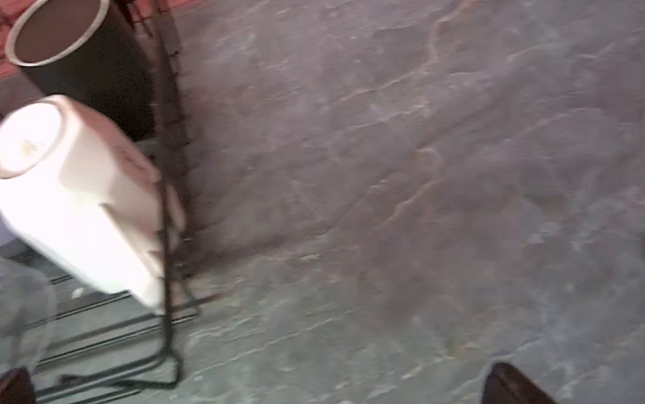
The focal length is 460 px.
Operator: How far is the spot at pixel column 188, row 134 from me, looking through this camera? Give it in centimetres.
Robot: 37.7 cm
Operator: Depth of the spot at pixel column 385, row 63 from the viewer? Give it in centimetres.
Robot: 36.7 cm
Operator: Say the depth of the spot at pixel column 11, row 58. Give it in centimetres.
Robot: 27.6 cm
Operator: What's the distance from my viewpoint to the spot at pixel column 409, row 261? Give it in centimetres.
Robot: 29.6 cm
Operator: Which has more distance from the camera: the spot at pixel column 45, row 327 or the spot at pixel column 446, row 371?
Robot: the spot at pixel column 45, row 327
